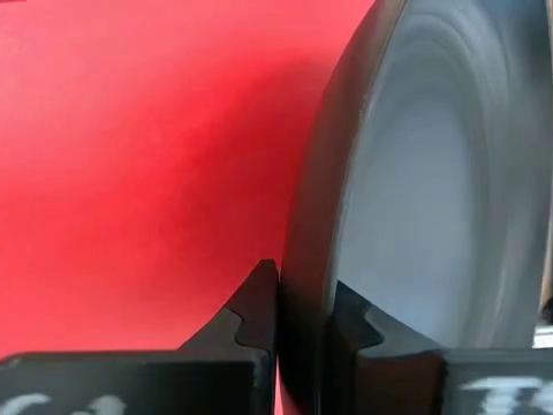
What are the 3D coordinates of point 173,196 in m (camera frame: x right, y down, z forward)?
(-0.046, -0.005, 0.164)

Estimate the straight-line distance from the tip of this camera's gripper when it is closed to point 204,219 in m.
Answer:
0.077

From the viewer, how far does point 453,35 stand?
0.488 ft

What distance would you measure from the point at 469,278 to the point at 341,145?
0.151 metres

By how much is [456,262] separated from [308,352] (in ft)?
0.445

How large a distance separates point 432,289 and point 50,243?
0.162 metres

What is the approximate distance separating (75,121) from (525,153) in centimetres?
22.5

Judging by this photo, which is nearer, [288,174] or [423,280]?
[423,280]

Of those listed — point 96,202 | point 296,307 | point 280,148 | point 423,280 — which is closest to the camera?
point 296,307

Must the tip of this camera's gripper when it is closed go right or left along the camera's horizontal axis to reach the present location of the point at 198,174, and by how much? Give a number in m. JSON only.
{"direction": "left", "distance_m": 0.039}

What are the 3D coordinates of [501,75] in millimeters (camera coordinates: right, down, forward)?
(107, -63, 185)

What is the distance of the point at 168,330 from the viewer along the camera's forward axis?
172mm

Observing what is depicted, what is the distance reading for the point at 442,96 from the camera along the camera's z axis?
0.155m

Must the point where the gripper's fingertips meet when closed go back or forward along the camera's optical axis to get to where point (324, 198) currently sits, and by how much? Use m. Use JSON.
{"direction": "back", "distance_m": 0.031}

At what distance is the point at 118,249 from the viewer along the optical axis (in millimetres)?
151

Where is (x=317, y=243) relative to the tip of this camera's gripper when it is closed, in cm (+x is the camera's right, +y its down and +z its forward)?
(0.6, -1.3, -3.2)

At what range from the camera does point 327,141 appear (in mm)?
83

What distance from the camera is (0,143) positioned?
0.391 ft

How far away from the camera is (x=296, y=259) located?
0.082m

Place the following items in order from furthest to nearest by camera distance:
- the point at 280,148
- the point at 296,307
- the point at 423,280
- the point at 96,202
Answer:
1. the point at 280,148
2. the point at 423,280
3. the point at 96,202
4. the point at 296,307

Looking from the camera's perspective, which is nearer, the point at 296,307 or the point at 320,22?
the point at 296,307

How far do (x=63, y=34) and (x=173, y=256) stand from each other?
0.097 m

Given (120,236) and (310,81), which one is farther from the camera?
(310,81)

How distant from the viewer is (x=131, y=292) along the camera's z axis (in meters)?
0.158

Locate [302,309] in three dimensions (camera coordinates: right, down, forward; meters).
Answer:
(0.005, 0.021, 0.078)

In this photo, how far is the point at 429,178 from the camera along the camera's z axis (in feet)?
0.521
